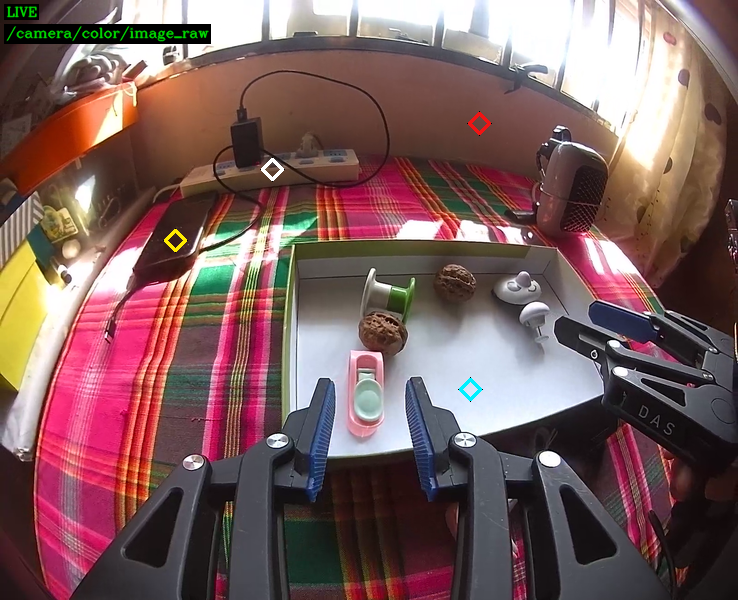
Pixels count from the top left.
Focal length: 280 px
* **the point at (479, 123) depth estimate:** 40.9 cm.
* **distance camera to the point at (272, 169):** 32.4 cm.
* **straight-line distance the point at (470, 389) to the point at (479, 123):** 48.4 cm.
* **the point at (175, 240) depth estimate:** 23.2 cm.
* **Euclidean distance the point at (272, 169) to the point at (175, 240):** 16.3 cm.
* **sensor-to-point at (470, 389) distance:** 16.7 cm.
